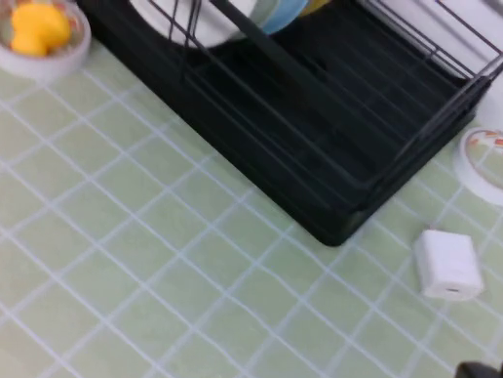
Query: How wide does the white block seen at (445, 258) measure (centimeters)? Tell me briefly.
Result: Around 5.1cm, I'd say.
